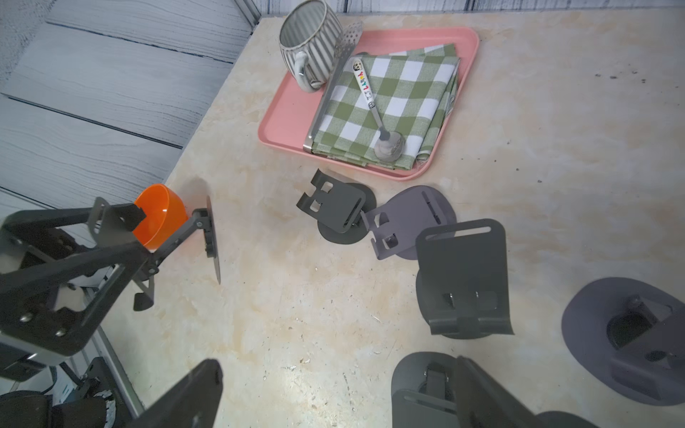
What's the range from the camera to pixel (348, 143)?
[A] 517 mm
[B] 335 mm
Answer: B
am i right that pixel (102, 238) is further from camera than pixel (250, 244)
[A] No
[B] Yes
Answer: A
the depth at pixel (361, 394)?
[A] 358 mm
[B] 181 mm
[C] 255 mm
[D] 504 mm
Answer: C
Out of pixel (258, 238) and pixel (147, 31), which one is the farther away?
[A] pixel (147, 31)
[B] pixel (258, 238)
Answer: A
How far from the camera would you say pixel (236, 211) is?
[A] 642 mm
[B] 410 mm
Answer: B
